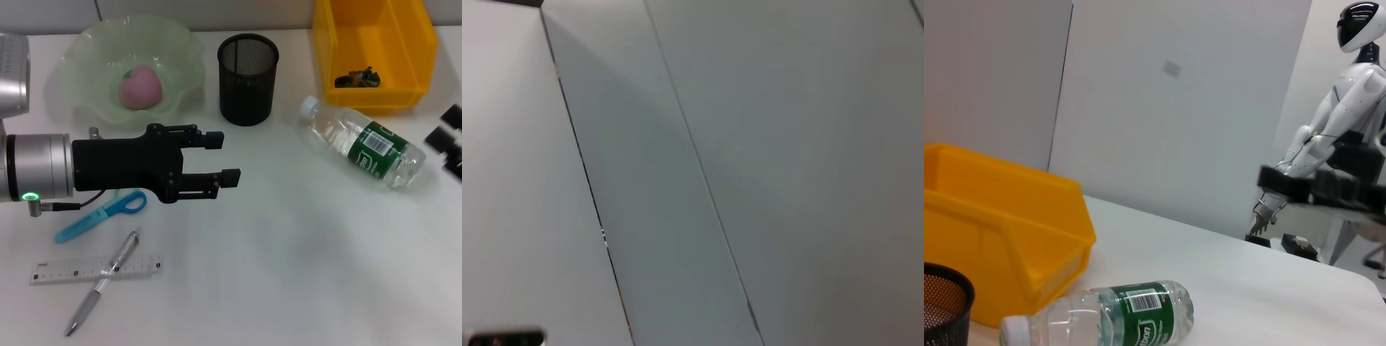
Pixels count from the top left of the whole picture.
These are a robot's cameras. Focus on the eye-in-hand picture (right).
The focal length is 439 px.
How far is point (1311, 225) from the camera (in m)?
2.627
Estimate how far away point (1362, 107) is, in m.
1.869
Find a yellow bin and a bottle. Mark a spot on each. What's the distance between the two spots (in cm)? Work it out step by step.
Yellow bin: pixel (1003, 230), depth ≈ 37.4 cm
Bottle: pixel (1114, 316), depth ≈ 38.8 cm
Offset across the image ≈ 12.0 cm
Depth offset = 38.8 - 37.4 = 1.4 cm
Total distance = √(offset across the image² + depth offset²) = √(12.0² + 1.4²) = 12.1 cm
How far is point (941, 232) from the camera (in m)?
0.395
